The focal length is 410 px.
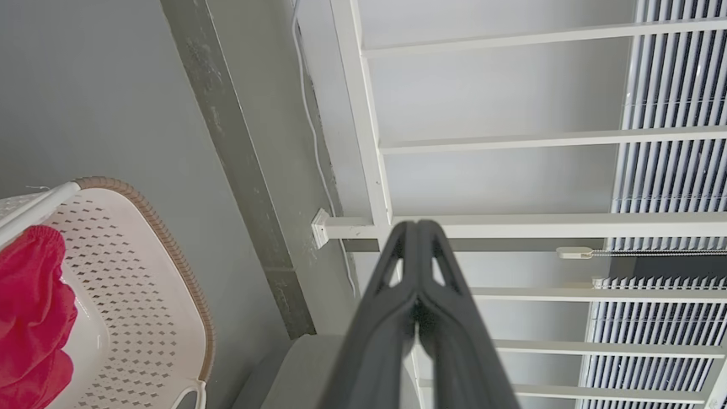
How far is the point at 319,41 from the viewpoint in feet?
3.220

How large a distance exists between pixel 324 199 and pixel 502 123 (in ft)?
1.568

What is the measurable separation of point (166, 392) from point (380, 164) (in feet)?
1.790

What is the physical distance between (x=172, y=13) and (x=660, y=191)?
941 millimetres

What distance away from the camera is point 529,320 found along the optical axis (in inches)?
43.15

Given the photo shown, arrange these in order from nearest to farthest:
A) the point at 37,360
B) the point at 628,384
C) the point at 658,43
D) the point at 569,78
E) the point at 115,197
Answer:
the point at 37,360 < the point at 115,197 < the point at 658,43 < the point at 569,78 < the point at 628,384

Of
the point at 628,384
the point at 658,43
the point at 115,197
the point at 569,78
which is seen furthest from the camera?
the point at 628,384

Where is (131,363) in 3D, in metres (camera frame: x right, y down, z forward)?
(-0.283, 0.195, 0.522)

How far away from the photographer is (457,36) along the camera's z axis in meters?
0.915

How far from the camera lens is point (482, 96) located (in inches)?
38.22

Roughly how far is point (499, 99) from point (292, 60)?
48.3cm

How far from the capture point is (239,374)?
31.53 inches

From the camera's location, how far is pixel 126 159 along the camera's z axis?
22.83 inches

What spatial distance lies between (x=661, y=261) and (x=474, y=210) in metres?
0.462

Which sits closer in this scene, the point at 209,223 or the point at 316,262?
the point at 209,223

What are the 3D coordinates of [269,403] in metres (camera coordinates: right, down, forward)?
(-0.152, 0.326, 0.683)

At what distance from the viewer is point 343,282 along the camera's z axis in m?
1.164

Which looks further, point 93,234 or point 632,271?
point 632,271

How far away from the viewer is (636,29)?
0.605 metres

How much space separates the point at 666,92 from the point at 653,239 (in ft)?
1.273

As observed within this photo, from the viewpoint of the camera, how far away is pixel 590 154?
95.7 centimetres

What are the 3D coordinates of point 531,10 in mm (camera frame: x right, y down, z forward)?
(357, -414, 851)

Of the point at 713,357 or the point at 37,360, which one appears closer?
the point at 37,360
